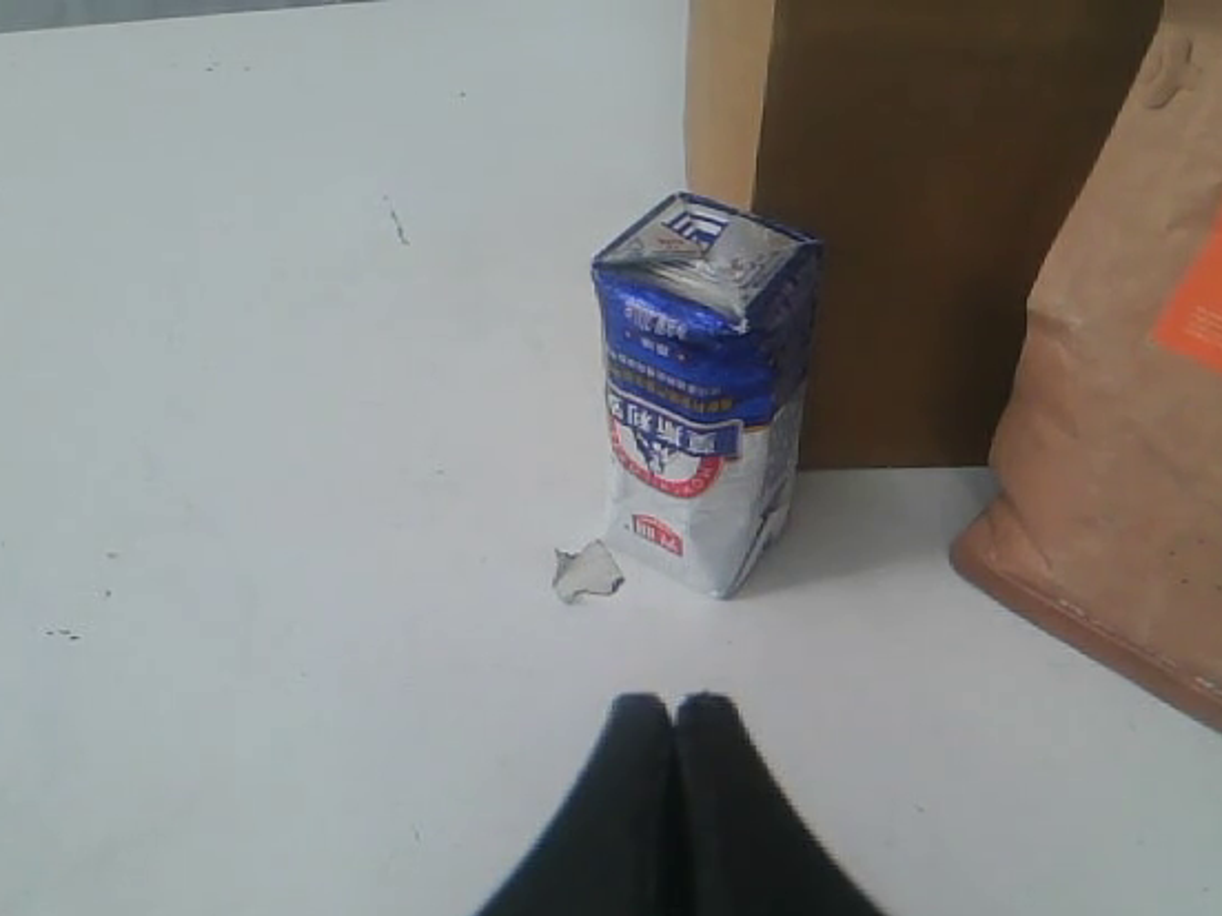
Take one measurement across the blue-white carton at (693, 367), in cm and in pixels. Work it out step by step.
Real size ≈ 10.7 cm
Edges: (669, 576), (713, 201)
Size in pixels = √((713 − 669)² + (576 − 201)²) = 378 px
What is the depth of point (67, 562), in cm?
32.0
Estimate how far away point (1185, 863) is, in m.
0.260
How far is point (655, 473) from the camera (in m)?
0.290
